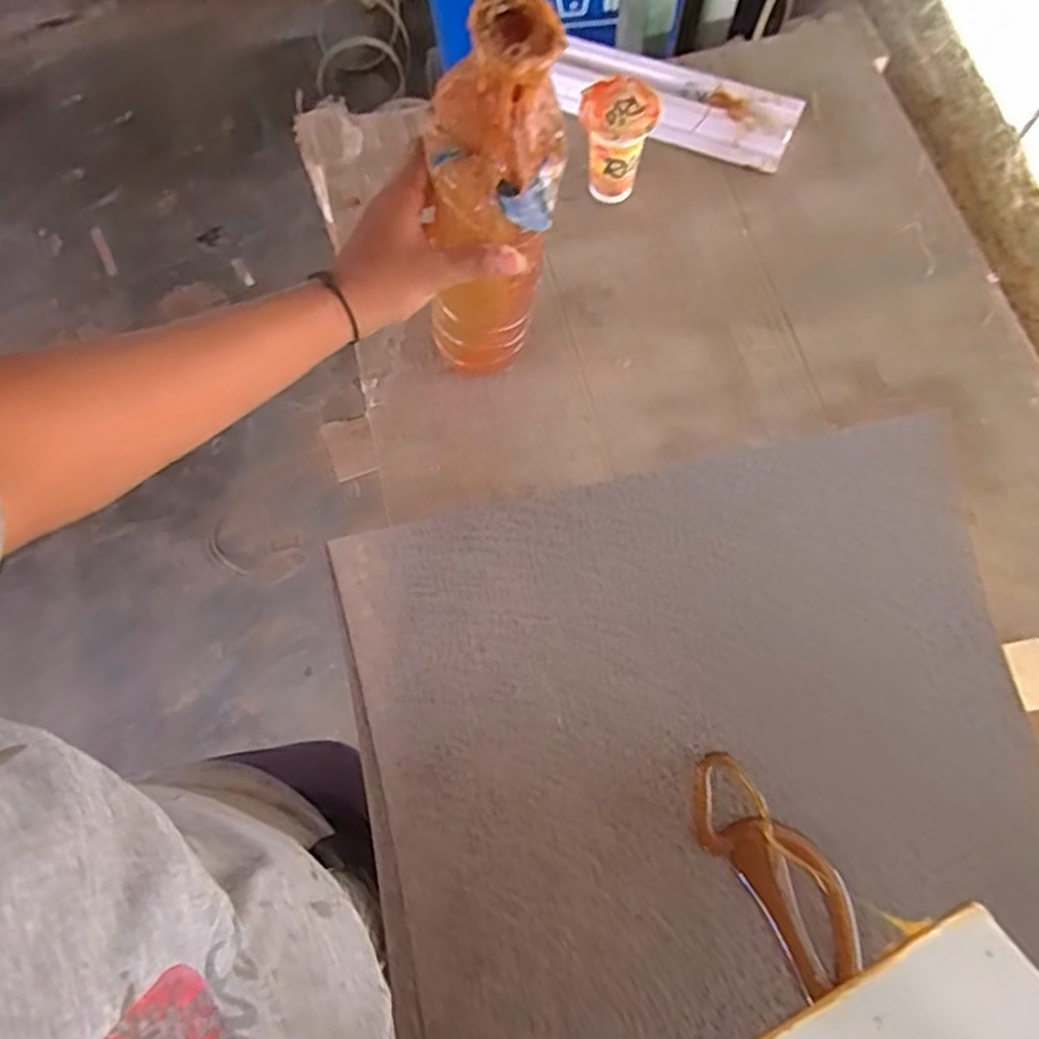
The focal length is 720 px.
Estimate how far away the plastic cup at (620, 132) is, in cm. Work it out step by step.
Edge pixels: (636, 78), (592, 196)
True size ≈ 11.9 cm
Size in pixels = √((636 − 592)² + (196 − 78)²) = 126 px
Depth = focal length × true size / size in pixels = 720 × 11.9 / 126 = 68.0 cm
